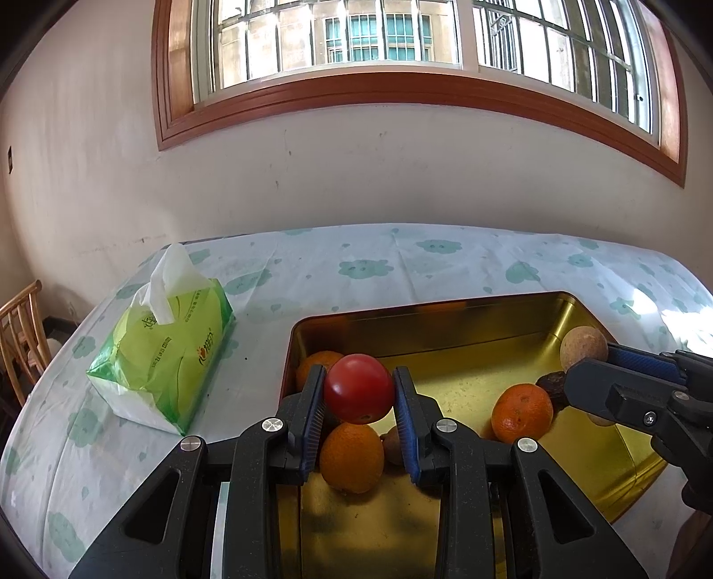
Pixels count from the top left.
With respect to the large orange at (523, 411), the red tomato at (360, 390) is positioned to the left in the frame.
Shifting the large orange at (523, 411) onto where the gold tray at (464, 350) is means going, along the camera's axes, 0.009 m to the left, 0.023 m up and 0.084 m forward.
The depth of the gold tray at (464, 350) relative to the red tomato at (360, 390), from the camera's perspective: farther.
